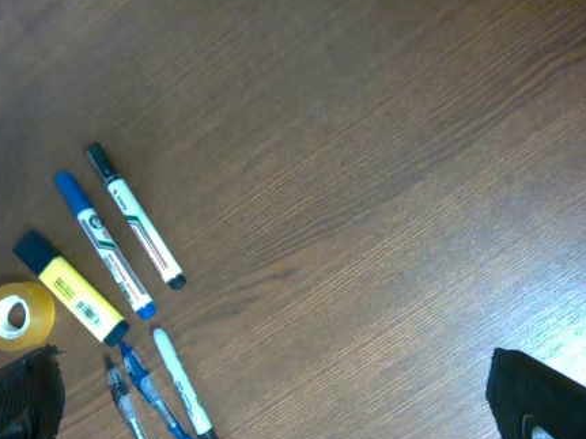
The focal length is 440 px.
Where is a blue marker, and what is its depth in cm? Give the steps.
Location: (125, 277)
Edge pixels: (59, 173), (150, 316)
Apparent size = √((150 - 59)² + (316 - 173)²) = 169 px
True size ≈ 14.2 cm
Distance from the camera = focal length × true size / apparent size = 440 × 14.2 / 169 = 37.0 cm
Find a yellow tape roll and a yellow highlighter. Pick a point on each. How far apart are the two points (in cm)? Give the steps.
Yellow tape roll: at (26, 294), depth ≈ 35.5 cm
Yellow highlighter: at (89, 306), depth ≈ 34.8 cm
Offset across the image ≈ 5.5 cm
Depth offset = 35.5 - 34.8 = 0.7 cm
Distance = √(offset across the image² + depth offset²) = √(5.5² + 0.7²) = 5.5 cm
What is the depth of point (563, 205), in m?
0.32
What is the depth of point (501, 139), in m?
0.33
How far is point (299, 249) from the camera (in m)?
0.34
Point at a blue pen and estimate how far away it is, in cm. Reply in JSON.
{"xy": [138, 374], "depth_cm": 34.9}
